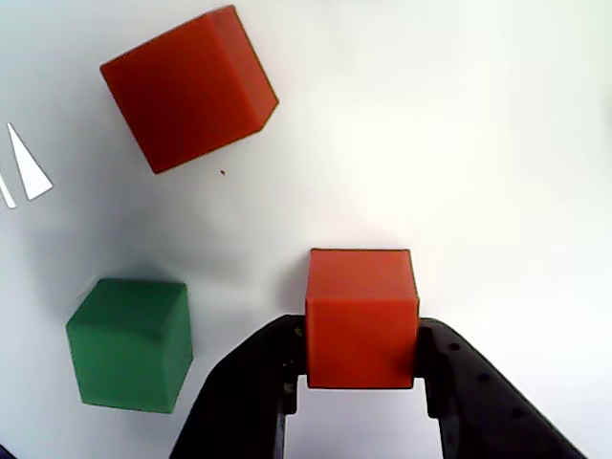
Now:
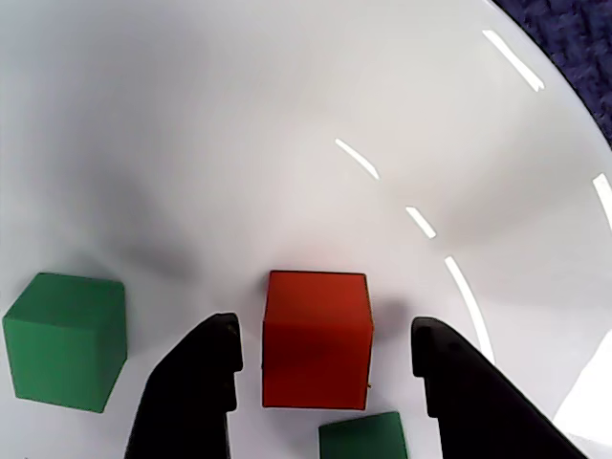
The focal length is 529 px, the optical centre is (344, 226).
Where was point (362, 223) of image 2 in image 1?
out of view
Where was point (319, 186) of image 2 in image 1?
out of view
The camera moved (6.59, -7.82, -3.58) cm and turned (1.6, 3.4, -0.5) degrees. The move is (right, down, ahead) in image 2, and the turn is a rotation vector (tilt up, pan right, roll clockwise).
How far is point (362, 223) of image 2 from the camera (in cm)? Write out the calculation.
Match in image 1: out of view, so can't triangulate
Depth by eye ≈ 11.0 cm
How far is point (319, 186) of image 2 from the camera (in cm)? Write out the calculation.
Match in image 1: out of view, so can't triangulate
Depth by eye ≈ 10.7 cm
